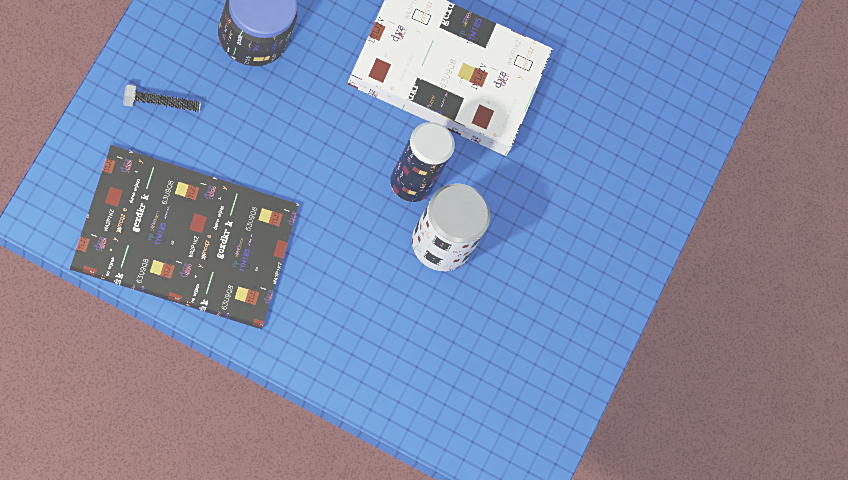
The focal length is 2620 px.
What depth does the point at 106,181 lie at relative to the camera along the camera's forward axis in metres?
3.10

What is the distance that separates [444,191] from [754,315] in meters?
1.02

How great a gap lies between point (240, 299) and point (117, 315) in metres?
0.72

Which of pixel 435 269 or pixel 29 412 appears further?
pixel 29 412

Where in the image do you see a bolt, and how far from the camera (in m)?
[158,99], 3.140 m

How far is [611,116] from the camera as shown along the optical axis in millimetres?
3272

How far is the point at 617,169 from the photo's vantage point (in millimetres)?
3249

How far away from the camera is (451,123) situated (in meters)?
3.20

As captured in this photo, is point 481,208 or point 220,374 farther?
point 220,374

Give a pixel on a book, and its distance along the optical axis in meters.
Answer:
[451, 69], 3.218 meters

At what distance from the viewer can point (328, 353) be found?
3092mm

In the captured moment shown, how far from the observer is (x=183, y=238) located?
10.136 ft

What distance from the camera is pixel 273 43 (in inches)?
123.52

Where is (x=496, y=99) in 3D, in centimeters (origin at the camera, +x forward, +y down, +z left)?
(321.6, -17.2, -8.9)

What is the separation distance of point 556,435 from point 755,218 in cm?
100.4

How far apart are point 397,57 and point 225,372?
0.74 m

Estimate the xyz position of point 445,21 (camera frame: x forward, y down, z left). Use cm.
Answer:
(323.9, -27.0, -2.7)

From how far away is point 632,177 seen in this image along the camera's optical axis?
324.9 centimetres
